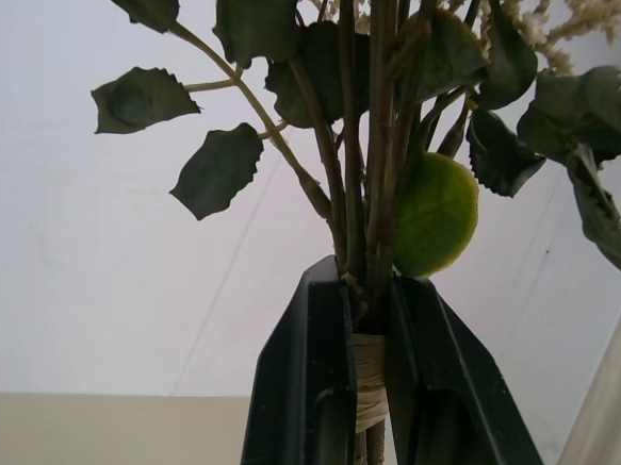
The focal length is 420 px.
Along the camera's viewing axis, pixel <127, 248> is 510 millimetres out.
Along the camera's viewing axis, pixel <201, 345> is 635 millimetres out.
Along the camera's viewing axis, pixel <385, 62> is 76 millimetres out.
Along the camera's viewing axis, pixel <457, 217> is 81 millimetres out.
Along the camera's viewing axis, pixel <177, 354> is 611 millimetres out.
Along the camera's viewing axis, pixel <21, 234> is 435 millimetres out.
